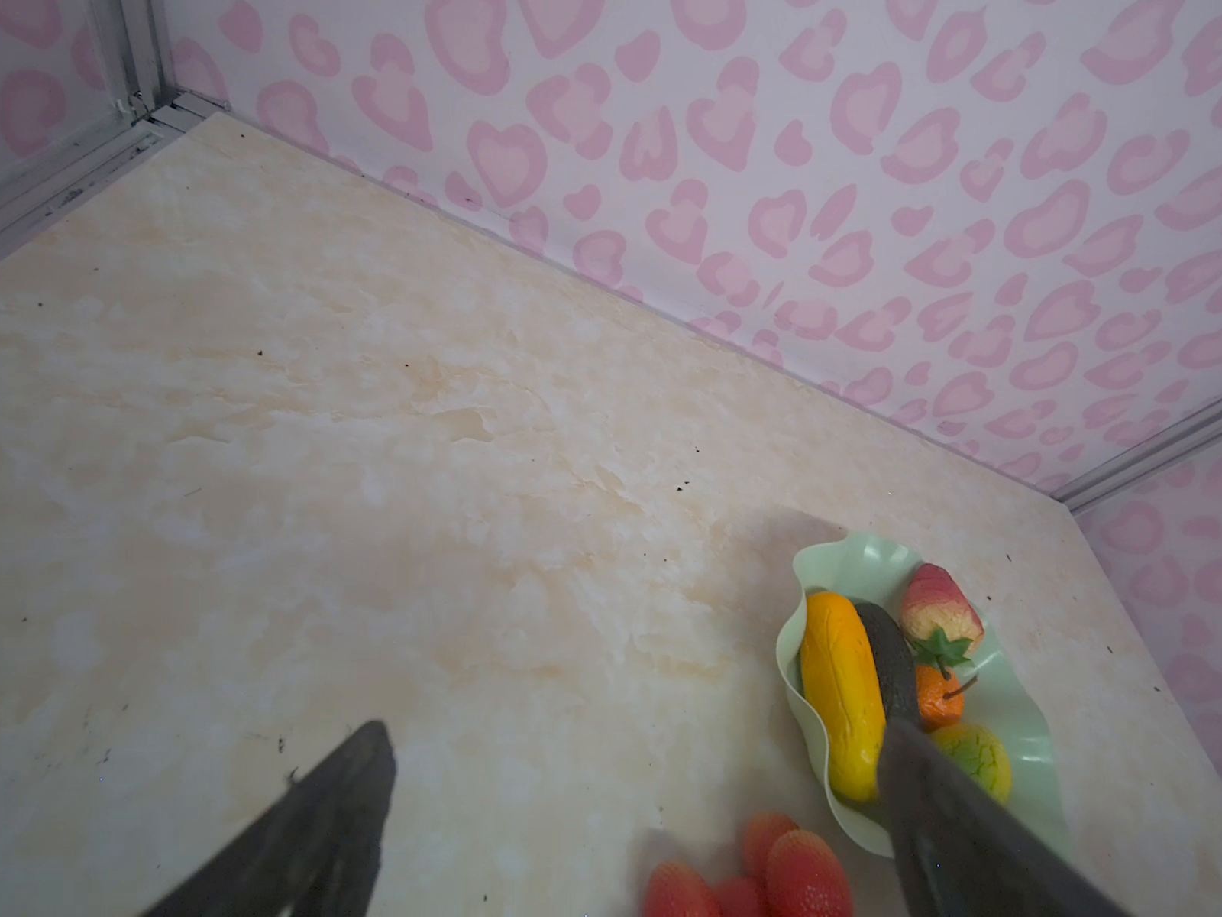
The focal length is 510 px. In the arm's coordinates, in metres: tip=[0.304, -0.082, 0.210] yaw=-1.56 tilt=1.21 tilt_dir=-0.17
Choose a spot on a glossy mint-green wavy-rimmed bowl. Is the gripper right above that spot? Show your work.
Glossy mint-green wavy-rimmed bowl: at (866, 568)
Spot straight below the gripper: (429, 858)
Gap right in the image ≈ 0.282 m
Gap up in the image ≈ 0.177 m
Image right, in the arm's axes = (cos(yaw), sin(yaw)) = (cos(-1.56), sin(-1.56)) = (0.011, -1.000)
Image up, in the arm's axes = (-sin(yaw), cos(yaw)) = (1.000, 0.011)
Move = gap right · image right + gap up · image up = 0.282 · (0.011, -1.000) + 0.177 · (1.000, 0.011) = (0.180, -0.280) m
New position = tip + move = (0.304, -0.082) + (0.180, -0.280) = (0.484, -0.362) m
Distance to move = √(0.180² + (-0.280)²) = 0.333 m
Lined up (within 0.02 m)? 0.333 ≥ 0.02, so no
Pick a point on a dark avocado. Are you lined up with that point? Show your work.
Dark avocado: at (887, 641)
Spot straight below the gripper: (429, 858)
Gap right in the image ≈ 0.278 m
Gap up in the image ≈ 0.121 m
Image right, in the arm's axes = (cos(yaw), sin(yaw)) = (cos(-1.56), sin(-1.56)) = (0.011, -1.000)
Image up, in the arm's axes = (-sin(yaw), cos(yaw)) = (1.000, 0.011)
Move = gap right · image right + gap up · image up = 0.278 · (0.011, -1.000) + 0.121 · (1.000, 0.011) = (0.124, -0.277) m
New position = tip + move = (0.304, -0.082) + (0.124, -0.277) = (0.428, -0.359) m
Distance to move = √(0.124² + (-0.277)²) = 0.303 m
Lined up (within 0.02 m)? 0.303 ≥ 0.02, so no
